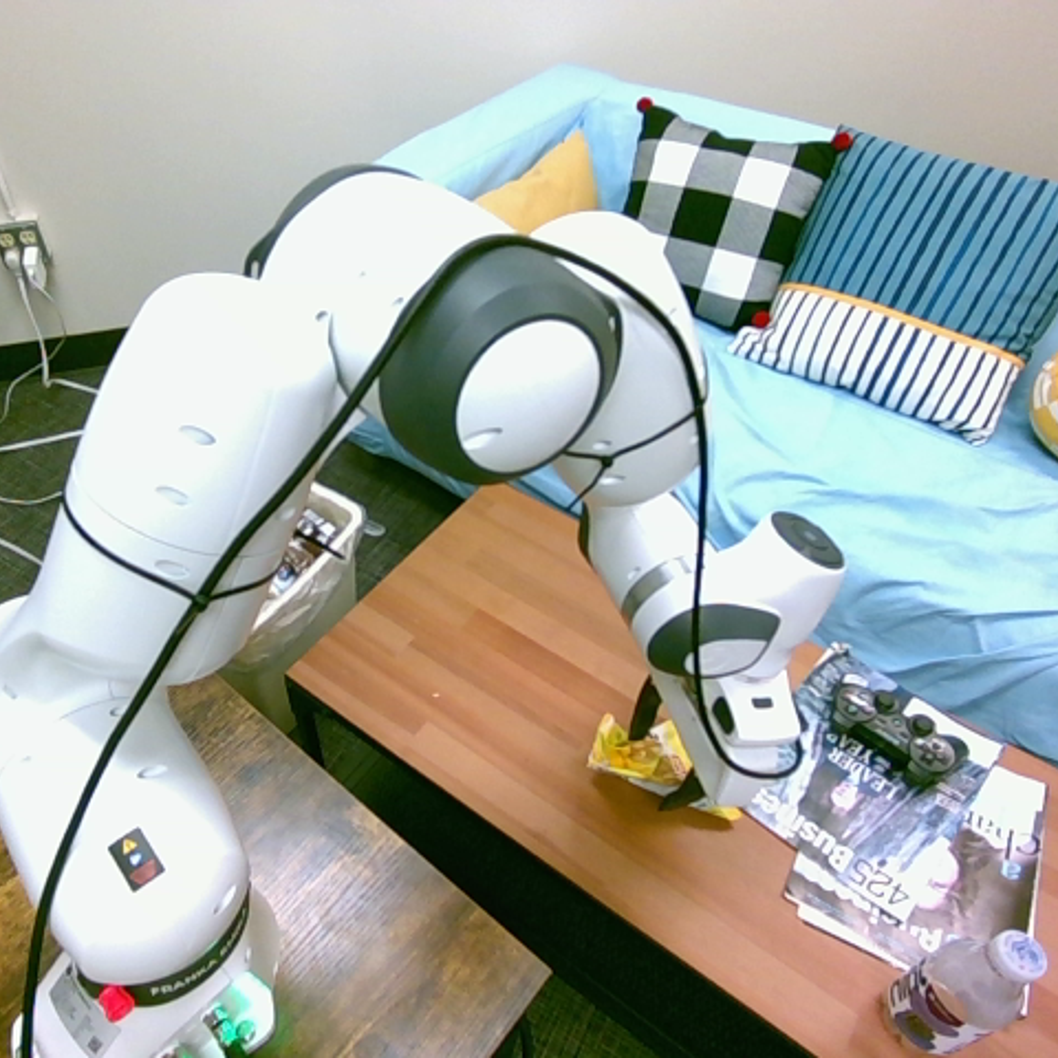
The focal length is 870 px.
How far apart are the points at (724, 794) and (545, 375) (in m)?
0.552
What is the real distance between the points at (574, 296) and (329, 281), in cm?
11.5
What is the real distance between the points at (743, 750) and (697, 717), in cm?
7.1
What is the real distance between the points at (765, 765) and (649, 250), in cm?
49.8
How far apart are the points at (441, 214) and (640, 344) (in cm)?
12.6
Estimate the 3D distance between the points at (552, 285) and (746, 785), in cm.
56.6
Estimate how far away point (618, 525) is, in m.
0.725
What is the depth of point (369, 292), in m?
0.372
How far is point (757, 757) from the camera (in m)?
0.742
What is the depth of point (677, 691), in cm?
84.3
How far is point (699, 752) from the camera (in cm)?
80.1
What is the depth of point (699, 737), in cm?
80.3
